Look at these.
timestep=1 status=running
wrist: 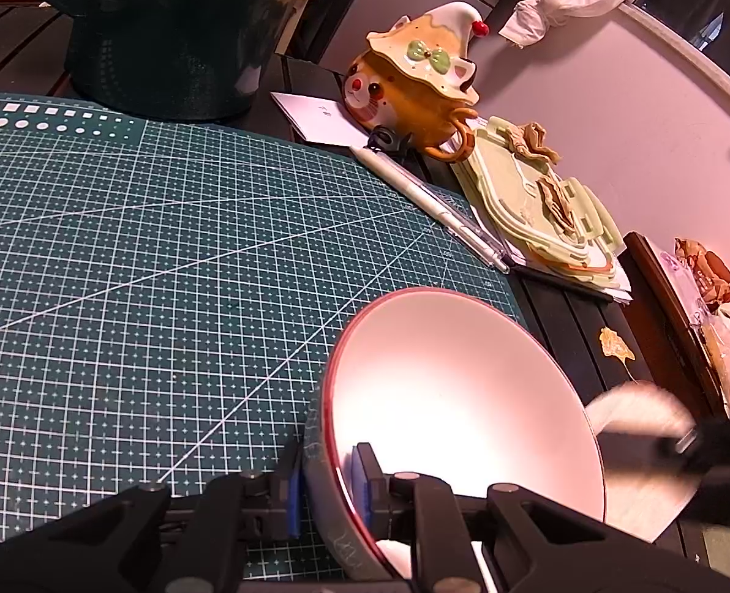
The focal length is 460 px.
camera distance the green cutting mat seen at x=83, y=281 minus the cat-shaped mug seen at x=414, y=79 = -16 cm
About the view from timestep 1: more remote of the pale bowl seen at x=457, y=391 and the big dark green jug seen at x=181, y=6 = the big dark green jug
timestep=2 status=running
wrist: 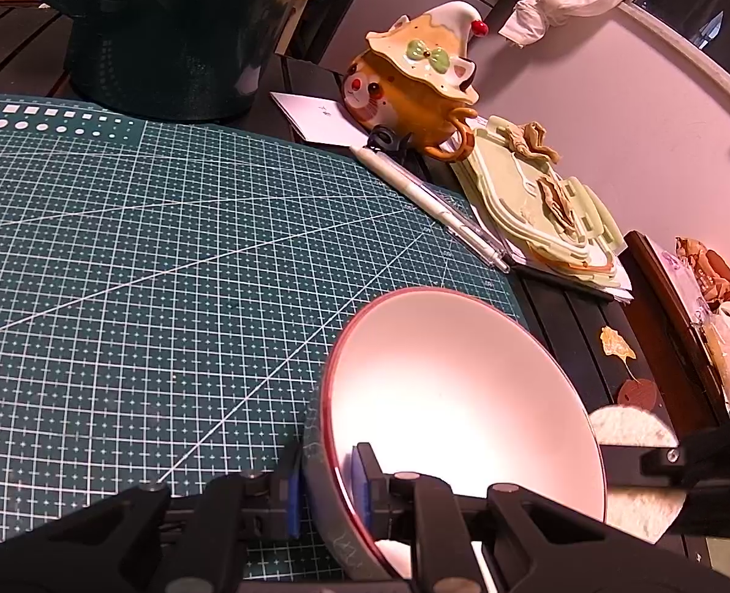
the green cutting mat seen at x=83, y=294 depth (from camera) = 16 cm
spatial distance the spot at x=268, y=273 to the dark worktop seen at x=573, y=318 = 26 cm
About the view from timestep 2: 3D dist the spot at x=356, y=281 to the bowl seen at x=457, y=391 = 9 cm
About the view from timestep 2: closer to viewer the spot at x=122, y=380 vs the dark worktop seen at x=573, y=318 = the spot at x=122, y=380
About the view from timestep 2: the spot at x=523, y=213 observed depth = 37 cm
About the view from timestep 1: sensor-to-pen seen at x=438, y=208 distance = 32 cm
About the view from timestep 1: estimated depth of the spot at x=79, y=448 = 13 cm
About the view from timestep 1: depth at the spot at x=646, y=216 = 107 cm
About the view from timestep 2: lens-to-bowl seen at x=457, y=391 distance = 18 cm
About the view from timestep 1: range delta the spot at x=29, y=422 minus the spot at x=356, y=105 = -24 cm
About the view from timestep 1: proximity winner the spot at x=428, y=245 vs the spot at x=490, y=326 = the spot at x=490, y=326
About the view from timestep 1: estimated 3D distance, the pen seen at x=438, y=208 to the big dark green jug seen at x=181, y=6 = 22 cm
